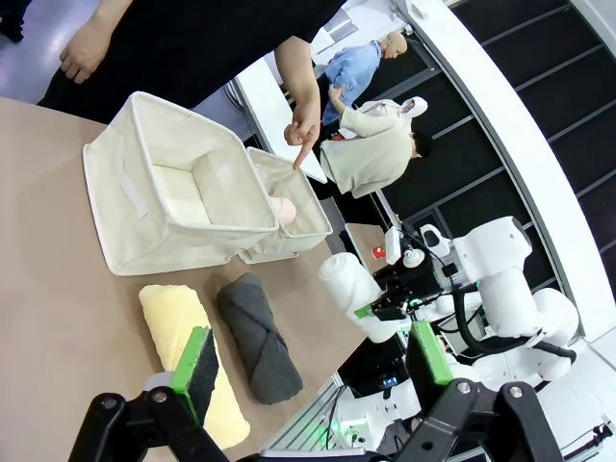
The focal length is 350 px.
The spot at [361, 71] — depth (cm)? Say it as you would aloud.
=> Two hundred centimetres
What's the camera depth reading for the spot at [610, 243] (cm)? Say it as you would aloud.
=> Three hundred eighteen centimetres
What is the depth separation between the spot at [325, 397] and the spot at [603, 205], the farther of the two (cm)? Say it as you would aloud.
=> Two hundred nineteen centimetres
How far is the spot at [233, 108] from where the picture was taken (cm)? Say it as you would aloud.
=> Two hundred seventy-three centimetres
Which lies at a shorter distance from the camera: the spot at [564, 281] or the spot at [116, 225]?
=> The spot at [116, 225]
